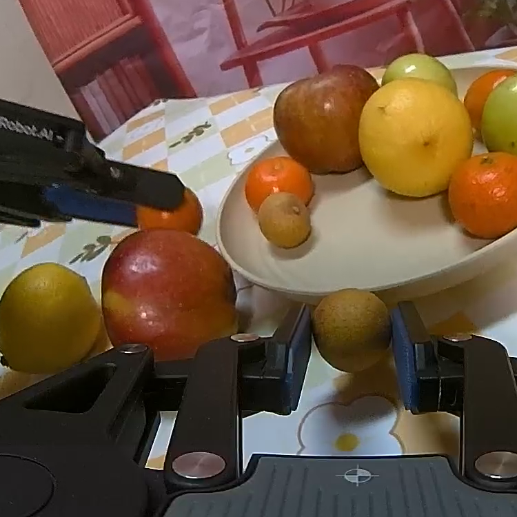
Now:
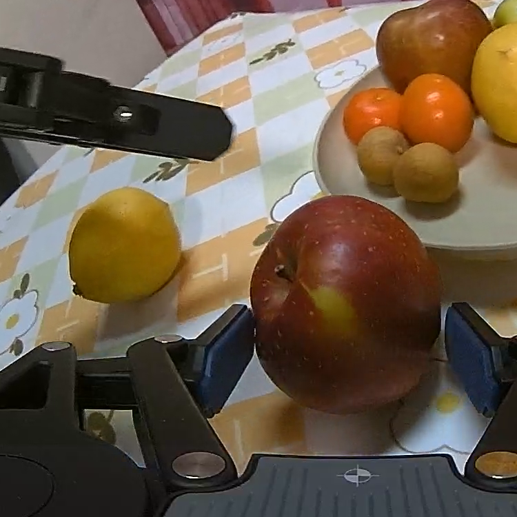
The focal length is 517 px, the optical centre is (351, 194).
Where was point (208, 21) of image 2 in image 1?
[133, 109]
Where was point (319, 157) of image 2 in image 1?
[221, 227]
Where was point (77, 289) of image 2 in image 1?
[9, 365]
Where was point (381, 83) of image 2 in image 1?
[279, 153]
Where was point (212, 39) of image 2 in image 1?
[136, 126]
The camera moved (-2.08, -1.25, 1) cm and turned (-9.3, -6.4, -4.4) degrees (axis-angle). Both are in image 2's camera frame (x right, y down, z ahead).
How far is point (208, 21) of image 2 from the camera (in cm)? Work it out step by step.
In image 1: (133, 109)
Lens distortion: too large to triangulate
Estimated depth ~ 84.8 cm
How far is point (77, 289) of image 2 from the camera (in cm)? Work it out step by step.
In image 1: (9, 365)
Lens distortion: too large to triangulate
Estimated depth ~ 23.4 cm
